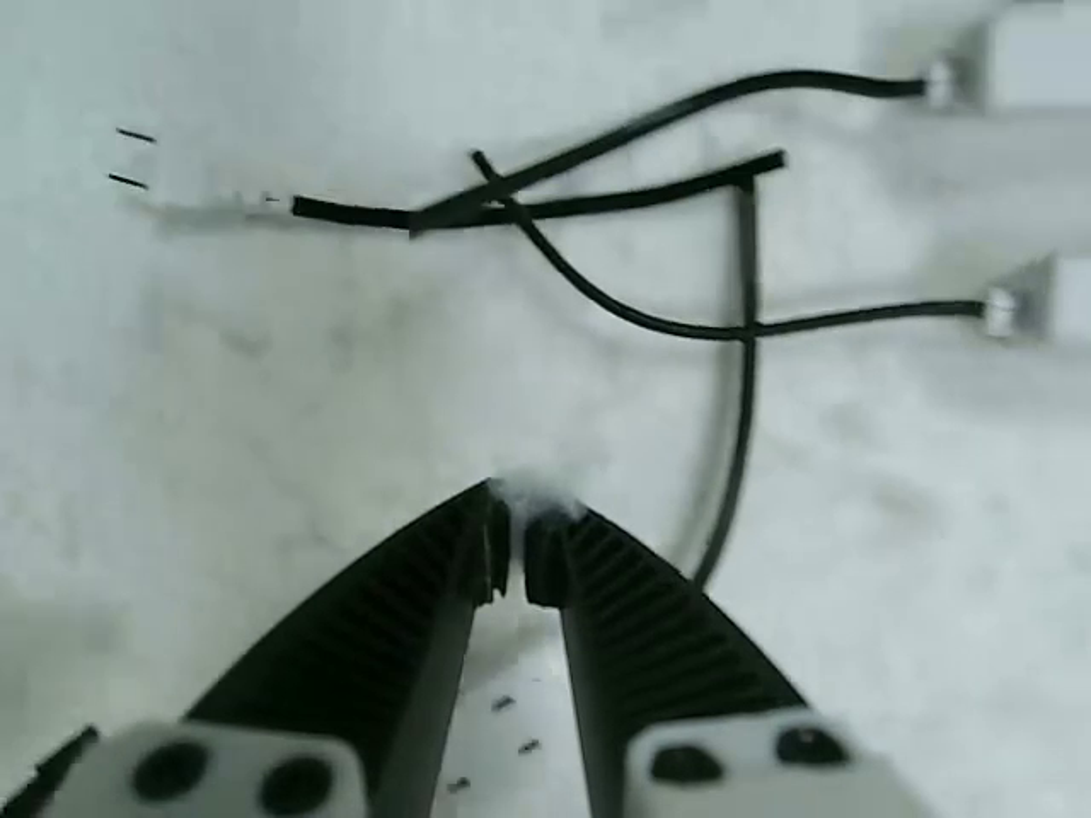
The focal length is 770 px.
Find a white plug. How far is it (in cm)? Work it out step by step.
Pixel: (173, 179)
Opposite edges: (189, 211), (206, 162)
Span in pixels = √((206 − 189)² + (211 − 162)²) = 52 px
Real span ≈ 1.4 cm
Distance = focal length × real span ÷ span in pixels = 770 × 1.4 ÷ 52 = 20.7 cm
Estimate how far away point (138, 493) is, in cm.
22.7
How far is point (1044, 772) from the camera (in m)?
0.184
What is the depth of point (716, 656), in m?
0.097
